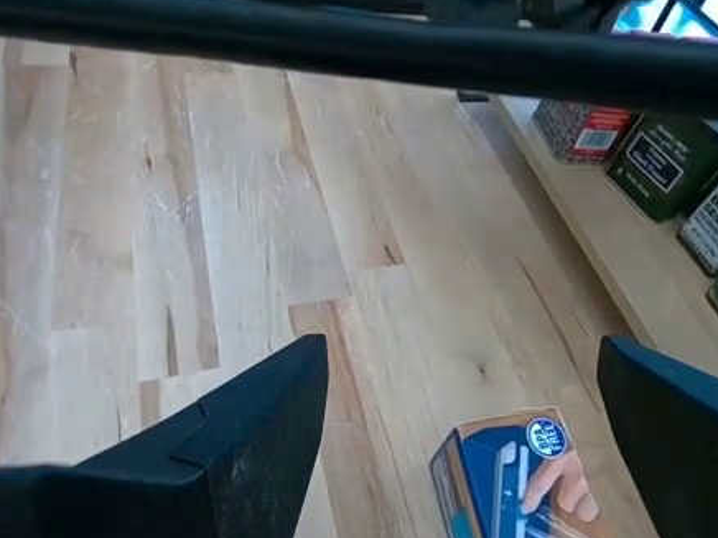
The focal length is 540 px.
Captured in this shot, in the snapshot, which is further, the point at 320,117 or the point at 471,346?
the point at 320,117

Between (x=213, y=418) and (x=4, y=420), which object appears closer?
(x=213, y=418)

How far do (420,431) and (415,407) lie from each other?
0.59 inches

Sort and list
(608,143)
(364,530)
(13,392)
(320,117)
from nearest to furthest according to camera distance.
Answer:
1. (364,530)
2. (13,392)
3. (608,143)
4. (320,117)

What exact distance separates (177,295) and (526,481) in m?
0.231

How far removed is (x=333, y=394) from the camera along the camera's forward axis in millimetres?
314

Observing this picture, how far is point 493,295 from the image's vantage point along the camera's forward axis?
37.1 centimetres

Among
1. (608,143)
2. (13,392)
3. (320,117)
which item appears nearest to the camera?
(13,392)

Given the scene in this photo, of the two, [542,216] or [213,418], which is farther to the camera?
[542,216]

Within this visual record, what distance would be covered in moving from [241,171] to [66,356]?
176 mm

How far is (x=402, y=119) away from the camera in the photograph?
1.575 feet

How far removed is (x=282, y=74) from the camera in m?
0.496

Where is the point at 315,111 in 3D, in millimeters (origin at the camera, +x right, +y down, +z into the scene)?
(-37, -138, 471)

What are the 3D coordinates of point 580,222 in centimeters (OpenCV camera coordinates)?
(15.8, -3.3, 36.4)

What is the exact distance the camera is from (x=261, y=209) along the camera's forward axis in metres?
0.394

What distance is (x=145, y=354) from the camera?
317 mm

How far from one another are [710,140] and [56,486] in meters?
0.382

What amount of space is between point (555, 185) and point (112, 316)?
1.020 ft

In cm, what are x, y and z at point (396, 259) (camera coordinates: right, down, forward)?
(2.7, -0.7, 38.1)

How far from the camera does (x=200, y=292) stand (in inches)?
13.63

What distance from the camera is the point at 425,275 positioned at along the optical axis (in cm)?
37.6

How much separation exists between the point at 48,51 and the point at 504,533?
0.502 meters

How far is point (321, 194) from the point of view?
410 mm
